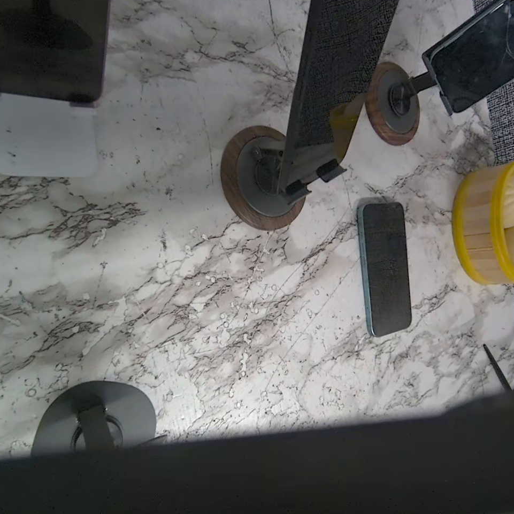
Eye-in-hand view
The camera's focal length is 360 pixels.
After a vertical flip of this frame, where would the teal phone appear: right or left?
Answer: right
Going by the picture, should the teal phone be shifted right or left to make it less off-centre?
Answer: left
